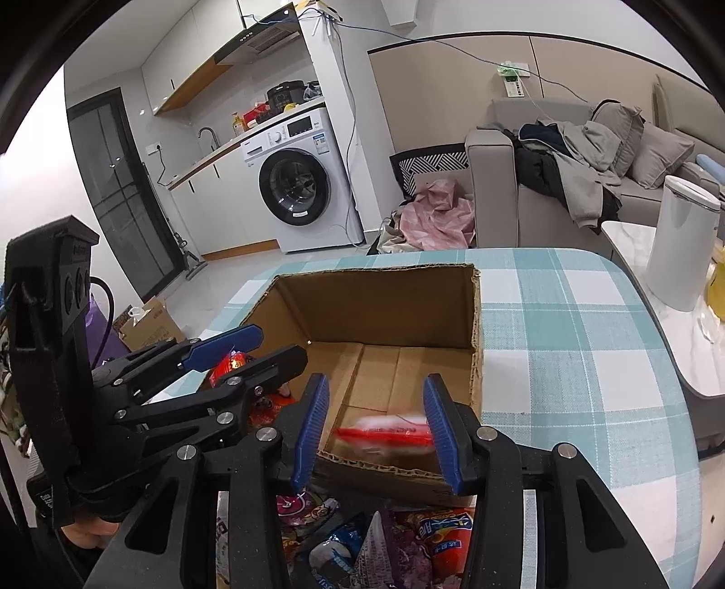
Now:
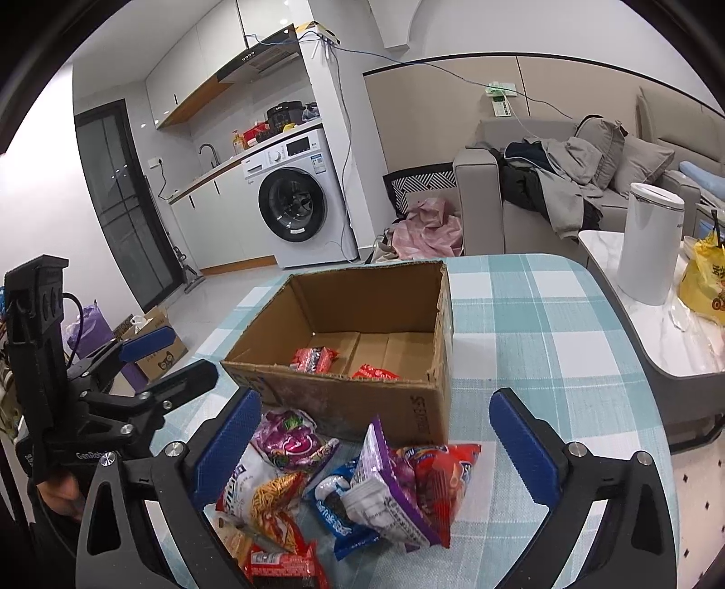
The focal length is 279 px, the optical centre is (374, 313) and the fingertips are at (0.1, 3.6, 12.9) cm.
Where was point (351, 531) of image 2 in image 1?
out of view
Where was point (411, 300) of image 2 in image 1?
[429, 309]
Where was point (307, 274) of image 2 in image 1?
[297, 275]
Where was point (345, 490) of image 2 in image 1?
[344, 560]
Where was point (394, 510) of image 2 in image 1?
out of view
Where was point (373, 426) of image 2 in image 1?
[380, 515]
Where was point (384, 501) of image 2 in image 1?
out of view
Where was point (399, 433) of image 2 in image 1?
[413, 498]
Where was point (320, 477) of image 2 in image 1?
[315, 538]
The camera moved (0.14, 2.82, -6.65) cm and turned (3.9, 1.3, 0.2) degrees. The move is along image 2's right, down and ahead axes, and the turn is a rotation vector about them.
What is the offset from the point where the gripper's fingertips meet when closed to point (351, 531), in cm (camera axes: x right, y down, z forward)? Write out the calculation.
Same point in image 1: out of view, so can't triangulate
Depth ≈ 15.1 cm
Right of the camera ≈ -1.6 cm
Down from the camera ≈ 15.4 cm
Offset = (right, down, depth) - fingertips = (-1.6, 15.4, 15.1) - (0.1, 3.6, 12.9) = (-1.7, 11.8, 2.2) cm
Between the fingers? no
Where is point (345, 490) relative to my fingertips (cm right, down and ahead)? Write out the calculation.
Same point in image 1: (344, 560)
Lens distortion: too large to triangulate
Depth ≈ 17.4 cm
Right of the camera ≈ -2.2 cm
Down from the camera ≈ 13.1 cm
Offset = (right, down, depth) - fingertips = (-2.2, 13.1, 17.4) - (0.1, 3.6, 12.9) = (-2.3, 9.5, 4.5) cm
Between the fingers? no
